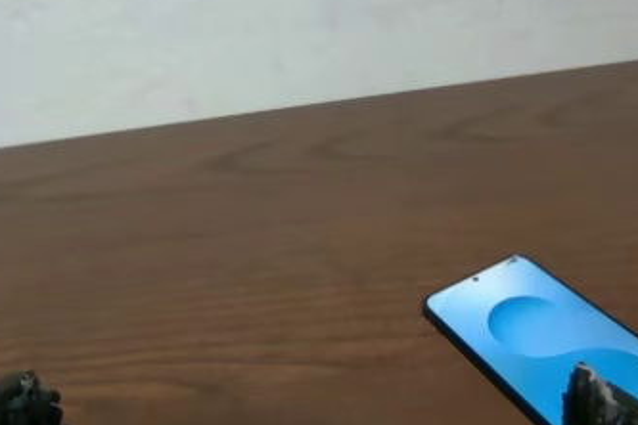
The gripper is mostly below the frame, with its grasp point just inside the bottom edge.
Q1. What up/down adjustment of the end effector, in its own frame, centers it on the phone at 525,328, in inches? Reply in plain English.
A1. For the arm to point straight at the phone at 525,328, its up/down shift in gripper coordinates is 5.2 in down.

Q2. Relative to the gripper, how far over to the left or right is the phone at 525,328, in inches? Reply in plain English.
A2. Taken left-right from the claw, the phone at 525,328 is located 4.3 in right.

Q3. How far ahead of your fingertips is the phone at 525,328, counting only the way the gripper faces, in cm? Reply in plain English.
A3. Along the tool axis, the phone at 525,328 sits beyond the tool tip by 18.9 cm.

